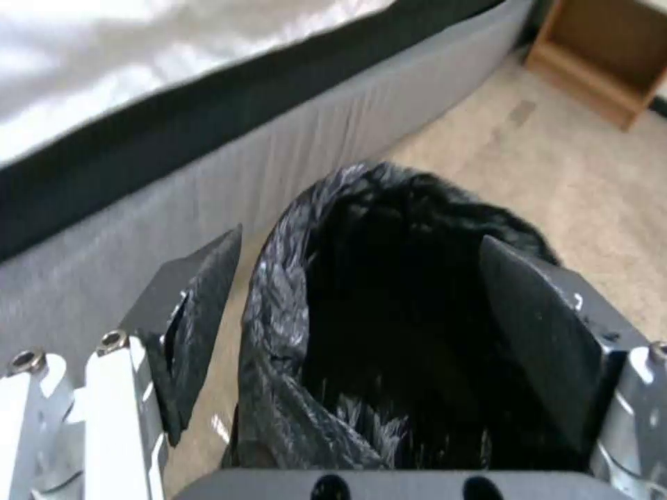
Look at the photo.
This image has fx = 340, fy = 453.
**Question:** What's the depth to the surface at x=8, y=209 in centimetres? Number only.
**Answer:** 26.3

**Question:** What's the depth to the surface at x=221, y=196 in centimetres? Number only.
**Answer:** 45.4

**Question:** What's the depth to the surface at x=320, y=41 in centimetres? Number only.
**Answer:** 47.1

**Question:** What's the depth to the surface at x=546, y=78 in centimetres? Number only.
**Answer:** 124.8

